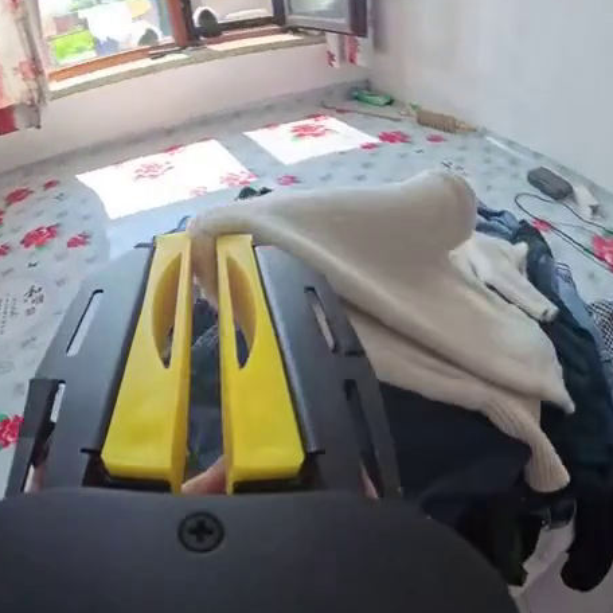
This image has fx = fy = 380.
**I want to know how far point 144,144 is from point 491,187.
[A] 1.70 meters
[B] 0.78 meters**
[A] 1.70 meters

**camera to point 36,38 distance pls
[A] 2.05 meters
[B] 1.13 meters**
[B] 1.13 meters

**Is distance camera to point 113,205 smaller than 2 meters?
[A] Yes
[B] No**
[A] Yes

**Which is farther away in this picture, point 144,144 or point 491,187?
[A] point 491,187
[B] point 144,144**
[B] point 144,144

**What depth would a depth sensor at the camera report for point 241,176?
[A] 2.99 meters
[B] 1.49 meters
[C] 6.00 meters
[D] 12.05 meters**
[B] 1.49 meters

